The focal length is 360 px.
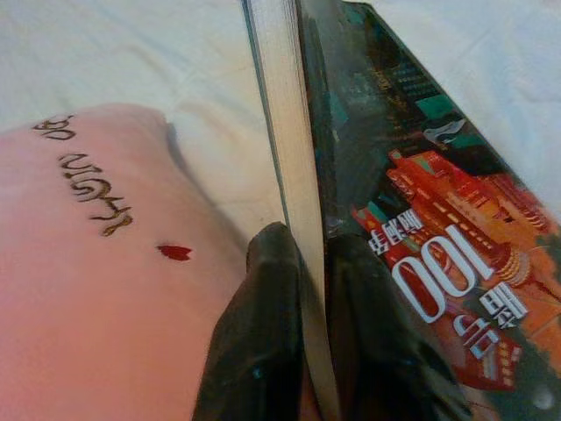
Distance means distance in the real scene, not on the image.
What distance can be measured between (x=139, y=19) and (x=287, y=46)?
1.239 ft

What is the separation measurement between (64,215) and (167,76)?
21.9 centimetres

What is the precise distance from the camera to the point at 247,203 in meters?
0.24

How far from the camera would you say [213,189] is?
258 millimetres

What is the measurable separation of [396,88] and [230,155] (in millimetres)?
133

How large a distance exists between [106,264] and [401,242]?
0.361ft

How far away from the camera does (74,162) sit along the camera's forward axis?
0.18 meters

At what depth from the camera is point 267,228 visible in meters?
0.10

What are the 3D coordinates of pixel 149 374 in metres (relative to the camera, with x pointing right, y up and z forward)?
(-0.041, -0.048, 0.107)

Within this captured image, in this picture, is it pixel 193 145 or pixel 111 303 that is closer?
pixel 111 303

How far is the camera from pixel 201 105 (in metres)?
0.30

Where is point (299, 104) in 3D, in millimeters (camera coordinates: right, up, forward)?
(3, 28, 91)

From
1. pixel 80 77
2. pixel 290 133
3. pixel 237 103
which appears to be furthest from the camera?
pixel 80 77

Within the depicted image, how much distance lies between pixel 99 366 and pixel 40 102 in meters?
0.42

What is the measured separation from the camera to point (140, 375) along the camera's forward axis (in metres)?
0.11

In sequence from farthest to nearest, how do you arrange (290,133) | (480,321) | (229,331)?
1. (480,321)
2. (290,133)
3. (229,331)

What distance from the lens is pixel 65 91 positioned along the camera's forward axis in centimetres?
40.1

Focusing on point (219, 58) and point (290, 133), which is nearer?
point (290, 133)

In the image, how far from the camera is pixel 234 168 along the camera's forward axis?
0.26 meters

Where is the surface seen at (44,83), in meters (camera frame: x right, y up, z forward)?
(-0.292, 0.157, 0.427)

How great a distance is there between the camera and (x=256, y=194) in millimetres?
242

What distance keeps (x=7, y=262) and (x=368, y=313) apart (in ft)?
0.46

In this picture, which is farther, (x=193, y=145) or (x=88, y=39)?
(x=88, y=39)
